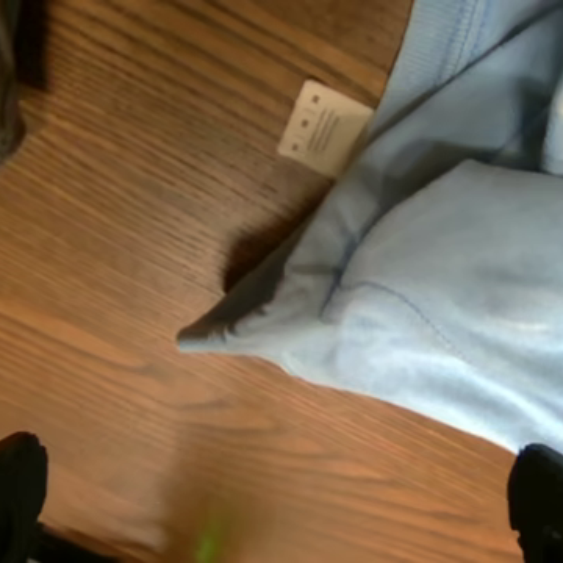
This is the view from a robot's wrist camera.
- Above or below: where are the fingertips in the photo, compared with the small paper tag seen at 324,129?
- below
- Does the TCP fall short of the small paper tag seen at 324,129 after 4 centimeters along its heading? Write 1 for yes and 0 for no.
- 1
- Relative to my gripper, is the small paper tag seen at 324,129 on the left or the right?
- right
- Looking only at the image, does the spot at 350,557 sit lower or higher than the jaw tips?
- lower
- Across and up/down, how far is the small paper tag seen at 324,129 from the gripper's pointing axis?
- 1.5 centimeters right; 4.4 centimeters up
